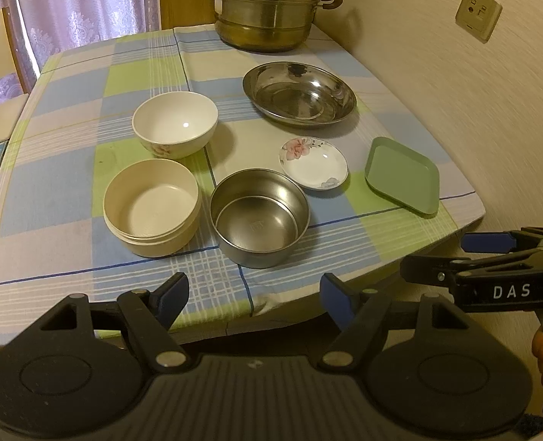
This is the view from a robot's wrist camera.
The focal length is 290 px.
<question>Where in the image do you see the counter, and how far from the camera (in millimeters)? It may not be in the frame, in which case answer unknown.</question>
<answer>(71, 203), 333 mm</answer>
<question>Taking 300 mm as the threshold, is the point at (385, 276) beyond it from the camera? Reply YES or NO.</question>
<answer>YES</answer>
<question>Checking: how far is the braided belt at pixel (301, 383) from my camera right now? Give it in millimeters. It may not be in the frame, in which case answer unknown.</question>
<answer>unknown</answer>
